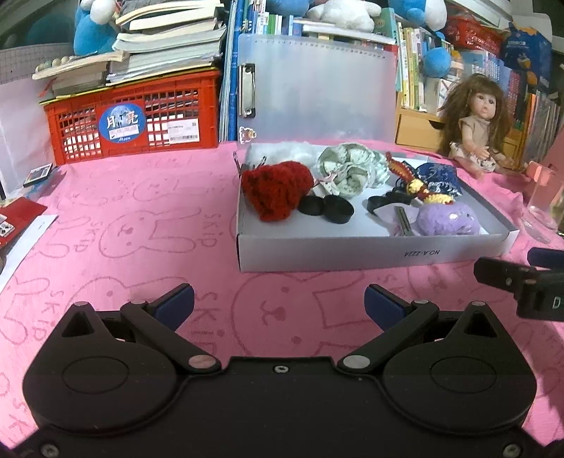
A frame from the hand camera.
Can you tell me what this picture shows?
A black gripper reaches over a table with a pink patterned cloth, facing a shallow box of small soft items, with a doll, a red crate of papers, books and plush toys behind it.

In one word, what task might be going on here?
Sorting

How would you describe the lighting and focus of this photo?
Bright, even and mostly sharp

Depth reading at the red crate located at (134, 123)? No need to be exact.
42 centimeters

